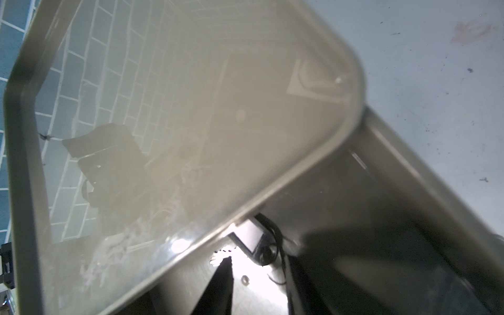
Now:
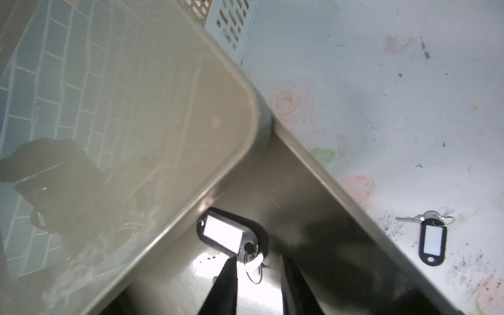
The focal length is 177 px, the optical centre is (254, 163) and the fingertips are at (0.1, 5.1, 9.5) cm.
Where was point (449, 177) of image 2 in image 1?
out of view
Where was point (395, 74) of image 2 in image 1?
[464, 68]
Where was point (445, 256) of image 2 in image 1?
out of view
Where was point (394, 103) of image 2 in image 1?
[458, 102]
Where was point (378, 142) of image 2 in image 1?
[432, 148]
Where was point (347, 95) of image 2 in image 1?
[398, 91]
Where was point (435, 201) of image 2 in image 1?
[502, 225]
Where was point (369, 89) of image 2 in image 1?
[427, 85]
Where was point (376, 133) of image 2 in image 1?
[431, 137]
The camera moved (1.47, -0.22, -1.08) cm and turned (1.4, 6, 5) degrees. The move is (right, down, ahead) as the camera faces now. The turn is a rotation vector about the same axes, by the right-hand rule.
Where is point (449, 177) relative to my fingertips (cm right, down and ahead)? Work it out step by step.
In image 1: out of view, so can't triangulate
Depth by eye: about 19.8 cm
Right of the camera: about 21.8 cm
Down from the camera: about 1.4 cm
Offset = (right, down, depth) - fingertips = (21.8, 1.4, 19.8) - (0.1, 5.1, 9.5) = (21.7, -3.7, 10.3) cm
Would the fingertips close on that exact spot? no
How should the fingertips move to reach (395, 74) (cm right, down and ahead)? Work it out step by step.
In image 1: (464, 68)
Lens distortion: small
Corrected for the turn = (464, 68) rotated by (-1.4, -6, -5) degrees = (415, 68)
Parallax in x = 415 - 395 = 20 px
Pixels from centre = 415 - 254 = 161 px
Depth = (focal length * move right - pixels from centre * move ahead) / parallax = (177 * 1.47 - 161 * (-1.08)) / 20 = (260.19 - (-173.88)) / 20 = 434.07 / 20 = 21.7 cm
Right of the camera: about 17.3 cm
Down from the camera: about -10.2 cm
Offset = (right, down, depth) - fingertips = (17.3, -10.2, 21.7) - (0.1, 5.1, 9.5) = (17.2, -15.3, 12.2) cm
Would the fingertips close on that exact spot? no
